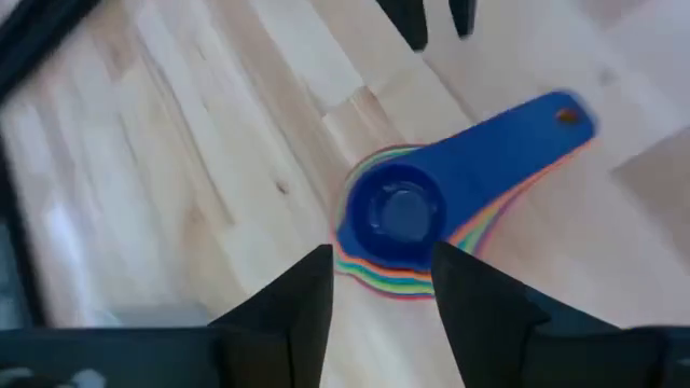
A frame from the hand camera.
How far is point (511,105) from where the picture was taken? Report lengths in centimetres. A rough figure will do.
22 cm
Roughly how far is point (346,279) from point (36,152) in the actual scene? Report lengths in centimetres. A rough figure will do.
41 cm
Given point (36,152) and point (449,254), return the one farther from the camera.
Point (36,152)
